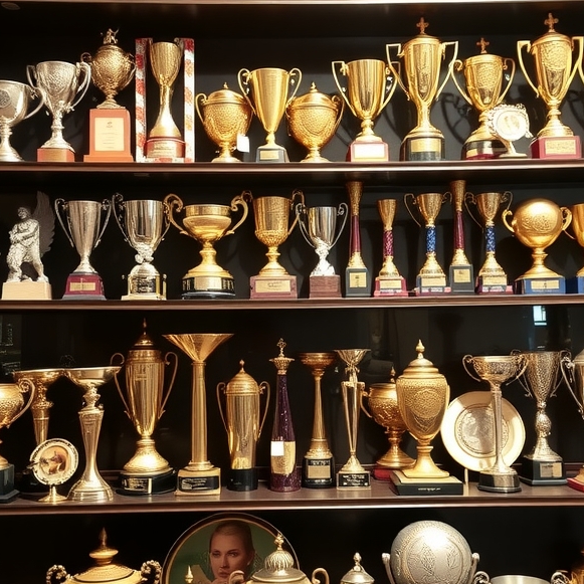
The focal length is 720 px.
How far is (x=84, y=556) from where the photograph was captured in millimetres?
2242

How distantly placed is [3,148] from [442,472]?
5.24ft

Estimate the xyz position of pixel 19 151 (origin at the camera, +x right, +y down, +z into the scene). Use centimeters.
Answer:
(-88, -46, 232)

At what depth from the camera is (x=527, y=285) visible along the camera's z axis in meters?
2.15

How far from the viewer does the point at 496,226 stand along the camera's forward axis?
234 centimetres

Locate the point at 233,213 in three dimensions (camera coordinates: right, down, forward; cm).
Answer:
(-19, -25, 233)

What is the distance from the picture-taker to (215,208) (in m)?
2.13

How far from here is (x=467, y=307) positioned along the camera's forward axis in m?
2.19

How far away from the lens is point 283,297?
2.12 metres

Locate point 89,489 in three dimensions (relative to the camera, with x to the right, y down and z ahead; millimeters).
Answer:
(-566, 552, 2008)

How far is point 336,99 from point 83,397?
1.21 meters

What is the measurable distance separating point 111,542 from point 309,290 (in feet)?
3.28

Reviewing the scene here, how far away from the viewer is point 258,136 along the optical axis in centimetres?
240

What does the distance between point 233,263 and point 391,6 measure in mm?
911

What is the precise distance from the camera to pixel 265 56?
239cm

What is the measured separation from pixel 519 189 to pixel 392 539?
1193 mm

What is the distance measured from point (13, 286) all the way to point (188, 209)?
55 cm

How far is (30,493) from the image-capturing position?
2.09 m
